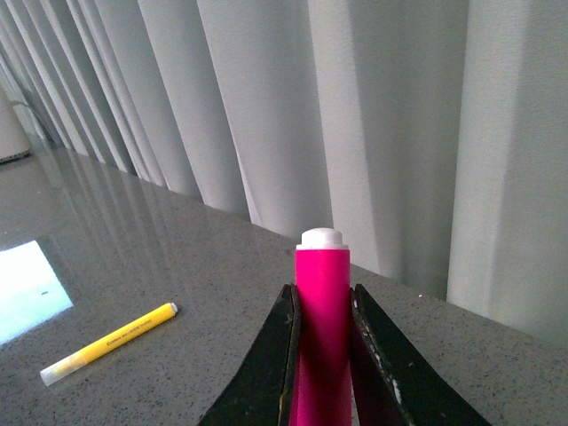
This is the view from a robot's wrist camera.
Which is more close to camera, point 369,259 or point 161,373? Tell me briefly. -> Going with point 161,373.
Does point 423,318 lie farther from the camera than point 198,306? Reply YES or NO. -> NO.
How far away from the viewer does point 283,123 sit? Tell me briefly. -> Somewhere near 430 mm.
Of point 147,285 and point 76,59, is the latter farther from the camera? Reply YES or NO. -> YES.
